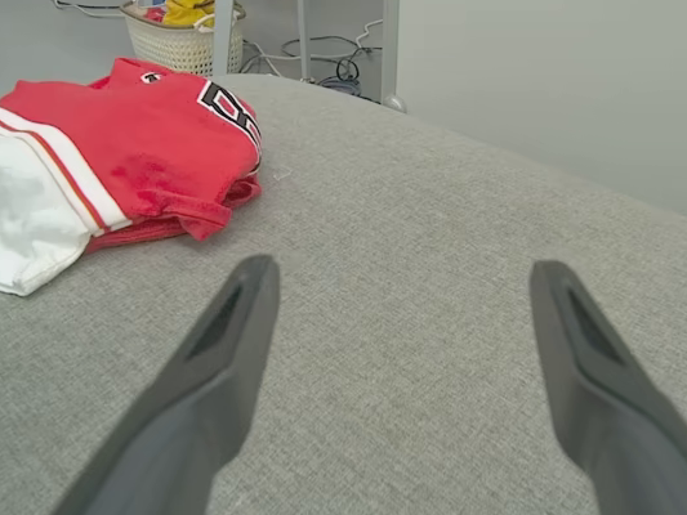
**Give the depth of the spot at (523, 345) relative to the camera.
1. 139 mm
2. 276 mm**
2

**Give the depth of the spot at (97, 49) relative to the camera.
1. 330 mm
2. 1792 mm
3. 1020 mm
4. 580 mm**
2

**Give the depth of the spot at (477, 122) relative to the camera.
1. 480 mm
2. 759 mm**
2

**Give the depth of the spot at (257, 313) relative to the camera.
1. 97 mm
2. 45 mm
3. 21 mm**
1

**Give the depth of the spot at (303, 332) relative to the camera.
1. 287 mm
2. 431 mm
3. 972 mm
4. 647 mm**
1

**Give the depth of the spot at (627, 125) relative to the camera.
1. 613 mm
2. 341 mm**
1

